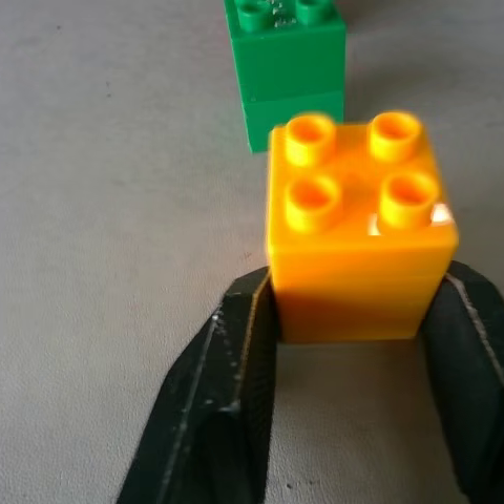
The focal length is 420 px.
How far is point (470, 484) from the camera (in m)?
0.067
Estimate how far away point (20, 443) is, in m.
0.086
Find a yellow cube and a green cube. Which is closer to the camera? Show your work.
Yellow cube: pixel (354, 242), depth ≈ 7.0 cm
Green cube: pixel (287, 63), depth ≈ 11.8 cm
Depths: 7.0 < 11.8
Closer: yellow cube
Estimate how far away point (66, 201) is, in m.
0.125
